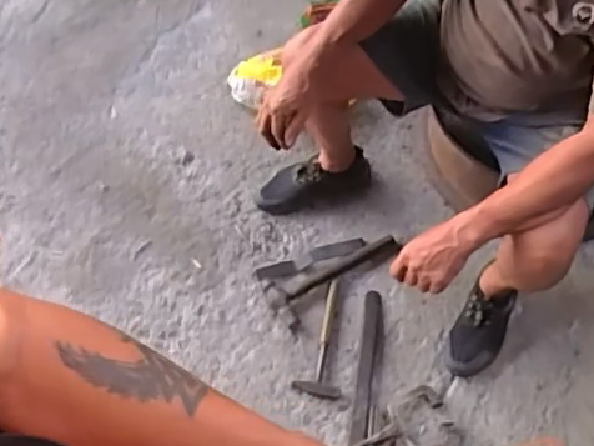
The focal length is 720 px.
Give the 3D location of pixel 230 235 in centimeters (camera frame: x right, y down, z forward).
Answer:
(-15.1, 2.9, 163.2)

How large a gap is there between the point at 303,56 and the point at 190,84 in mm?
715

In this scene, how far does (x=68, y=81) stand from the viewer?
1.906 meters

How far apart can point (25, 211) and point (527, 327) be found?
3.880 ft

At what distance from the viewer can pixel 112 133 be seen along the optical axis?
5.863 feet

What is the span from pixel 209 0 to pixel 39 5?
1.520 feet

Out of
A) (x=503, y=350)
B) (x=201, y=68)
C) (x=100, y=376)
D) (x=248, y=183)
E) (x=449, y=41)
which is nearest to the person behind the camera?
(x=100, y=376)

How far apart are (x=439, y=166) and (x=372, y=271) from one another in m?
0.270

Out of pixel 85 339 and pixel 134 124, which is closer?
pixel 85 339

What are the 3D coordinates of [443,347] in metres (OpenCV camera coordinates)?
(0.309, 0.263, 1.494)

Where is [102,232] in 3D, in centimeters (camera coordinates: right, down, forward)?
(-44.3, 2.4, 164.7)

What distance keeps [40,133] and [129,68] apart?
0.931 feet

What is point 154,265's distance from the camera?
162.0 cm

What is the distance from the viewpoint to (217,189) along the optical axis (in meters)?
1.704

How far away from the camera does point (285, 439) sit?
36.9cm

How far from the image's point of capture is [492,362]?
147.4cm

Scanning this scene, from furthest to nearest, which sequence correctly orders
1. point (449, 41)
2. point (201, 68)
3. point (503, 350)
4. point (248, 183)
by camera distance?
point (201, 68)
point (248, 183)
point (503, 350)
point (449, 41)

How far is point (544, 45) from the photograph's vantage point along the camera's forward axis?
45.55 inches

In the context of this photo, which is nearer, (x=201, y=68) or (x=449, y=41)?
(x=449, y=41)

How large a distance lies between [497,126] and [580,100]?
0.154m

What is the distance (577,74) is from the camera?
116.3 centimetres

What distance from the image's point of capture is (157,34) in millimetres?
1947

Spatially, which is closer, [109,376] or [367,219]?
[109,376]
